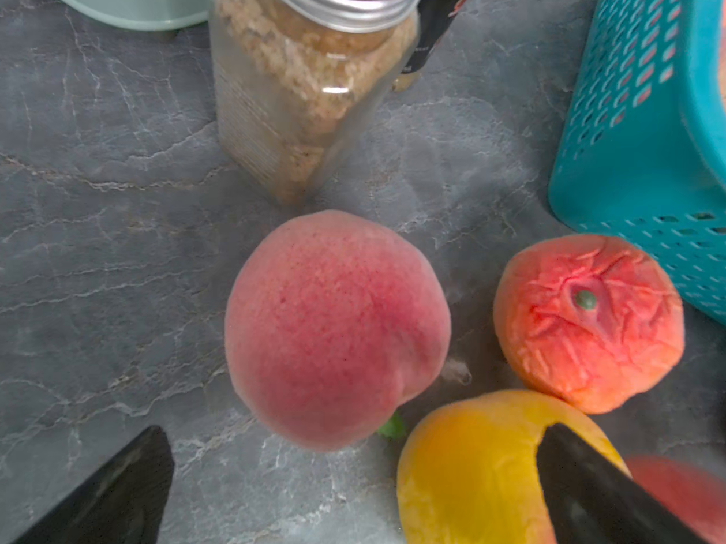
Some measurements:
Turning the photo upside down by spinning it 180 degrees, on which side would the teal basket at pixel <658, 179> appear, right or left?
left

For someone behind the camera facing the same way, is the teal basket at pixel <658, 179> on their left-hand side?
no

